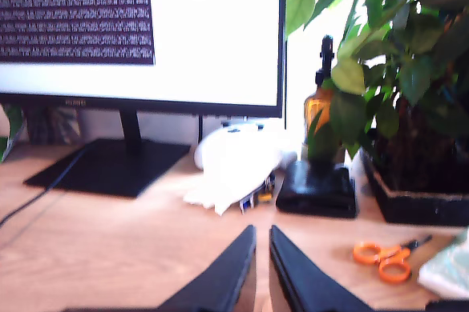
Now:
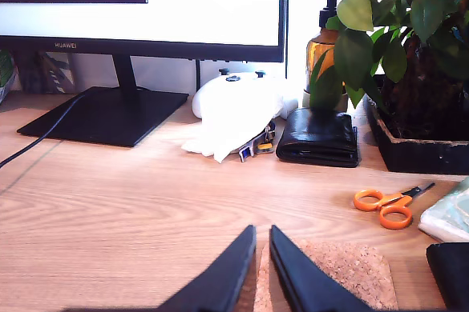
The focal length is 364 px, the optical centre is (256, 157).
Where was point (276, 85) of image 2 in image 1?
[276, 137]
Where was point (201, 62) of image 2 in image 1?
[204, 117]
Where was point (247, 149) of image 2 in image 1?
[247, 201]
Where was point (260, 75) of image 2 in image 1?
[260, 127]
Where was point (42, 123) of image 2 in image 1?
[48, 175]
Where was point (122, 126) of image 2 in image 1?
[125, 178]
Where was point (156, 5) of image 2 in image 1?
[163, 66]
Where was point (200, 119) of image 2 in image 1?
[201, 170]
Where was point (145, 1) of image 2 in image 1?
[153, 63]
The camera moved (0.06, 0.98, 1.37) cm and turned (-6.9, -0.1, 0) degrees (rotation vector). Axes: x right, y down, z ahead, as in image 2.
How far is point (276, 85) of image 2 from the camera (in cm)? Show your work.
In image 1: (276, 137)
Lens distortion: small
With the camera's turn undone = (276, 137) rotated by (6.9, 0.1, 0) degrees = (277, 93)
Shift in y = 93 − 85 = 8 px, too small to triangulate
Depth ≈ 48.6 cm
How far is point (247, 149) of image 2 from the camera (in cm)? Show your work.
In image 1: (247, 201)
Lens distortion: small
With the camera's turn undone = (247, 201) rotated by (6.9, 0.1, 0) degrees = (248, 157)
Shift in y = 157 − 149 = 8 px, too small to triangulate
Depth ≈ 43.9 cm
